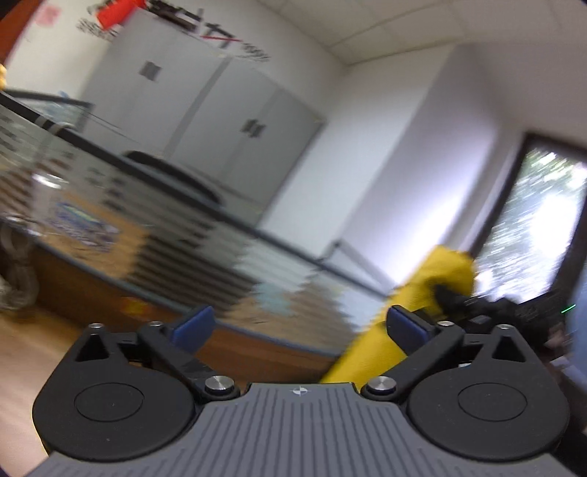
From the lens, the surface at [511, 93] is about 131 cm away.
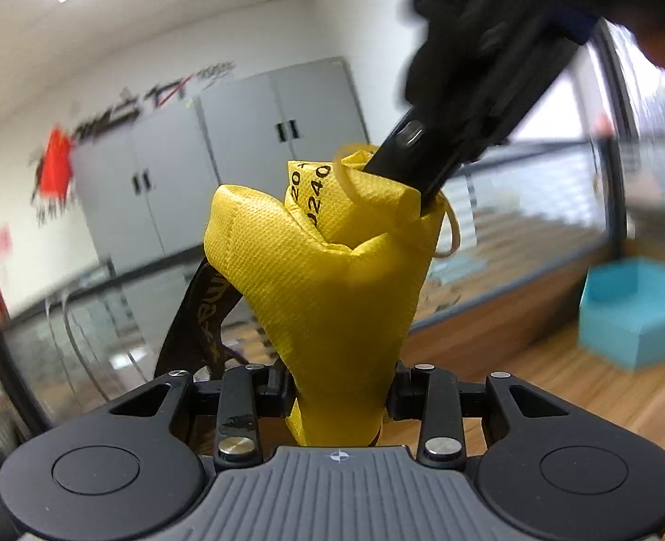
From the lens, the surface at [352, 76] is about 200 cm away.
